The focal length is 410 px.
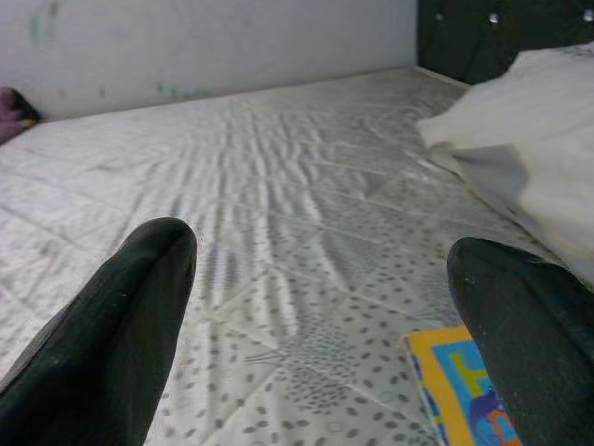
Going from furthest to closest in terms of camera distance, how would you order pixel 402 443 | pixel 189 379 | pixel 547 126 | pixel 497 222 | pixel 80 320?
pixel 497 222 → pixel 547 126 → pixel 189 379 → pixel 402 443 → pixel 80 320

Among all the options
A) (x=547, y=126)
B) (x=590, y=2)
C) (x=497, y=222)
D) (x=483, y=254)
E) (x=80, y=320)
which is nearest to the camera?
(x=80, y=320)

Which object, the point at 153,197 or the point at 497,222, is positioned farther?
the point at 153,197

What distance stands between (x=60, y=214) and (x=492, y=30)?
967 millimetres

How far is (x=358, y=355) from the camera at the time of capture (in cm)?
34.5

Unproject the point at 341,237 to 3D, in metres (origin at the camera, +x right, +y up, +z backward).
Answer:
(0.056, -0.018, -0.510)

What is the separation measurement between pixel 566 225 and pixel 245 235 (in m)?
0.359

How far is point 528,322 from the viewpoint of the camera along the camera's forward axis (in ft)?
0.237

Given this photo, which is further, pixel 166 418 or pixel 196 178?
pixel 196 178

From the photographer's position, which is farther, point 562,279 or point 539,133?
point 539,133

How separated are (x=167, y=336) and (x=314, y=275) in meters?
0.368

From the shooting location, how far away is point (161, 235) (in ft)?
0.291

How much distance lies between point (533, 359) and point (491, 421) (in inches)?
9.95

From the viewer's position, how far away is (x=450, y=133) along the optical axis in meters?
0.594

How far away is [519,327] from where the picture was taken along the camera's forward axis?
0.245 feet

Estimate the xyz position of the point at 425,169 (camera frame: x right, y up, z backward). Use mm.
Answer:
(210, 87, -662)

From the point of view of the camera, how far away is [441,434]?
0.275 metres

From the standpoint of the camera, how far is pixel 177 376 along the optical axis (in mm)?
347

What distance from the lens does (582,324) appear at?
0.063 metres

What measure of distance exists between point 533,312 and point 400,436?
0.250m

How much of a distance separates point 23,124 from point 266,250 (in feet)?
3.678

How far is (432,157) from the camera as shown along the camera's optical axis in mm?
666

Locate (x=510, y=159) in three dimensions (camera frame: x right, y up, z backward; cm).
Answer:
(24.1, 7.2, -45.6)
